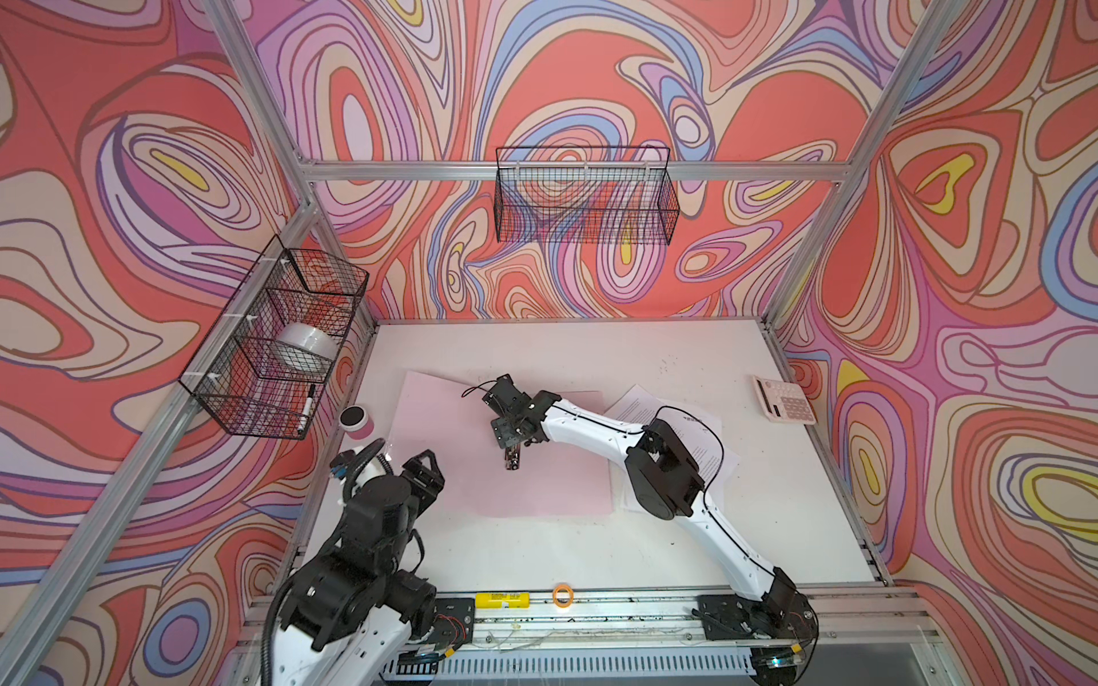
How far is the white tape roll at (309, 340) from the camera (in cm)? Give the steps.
Endpoints: (279, 330), (339, 350)
Actual size ≈ 11.4 cm
Size in the image = √((339 − 279)² + (350 − 330)²) = 63 px
Focal length ≈ 420 px
Depth = focal length × actual size ÷ size in the image = 420 × 11.4 ÷ 63 = 76.0 cm
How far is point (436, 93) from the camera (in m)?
0.832
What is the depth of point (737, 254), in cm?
112.8
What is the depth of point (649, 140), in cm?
90.9
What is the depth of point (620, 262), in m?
1.144
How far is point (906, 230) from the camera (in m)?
0.796
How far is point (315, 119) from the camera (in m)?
0.852
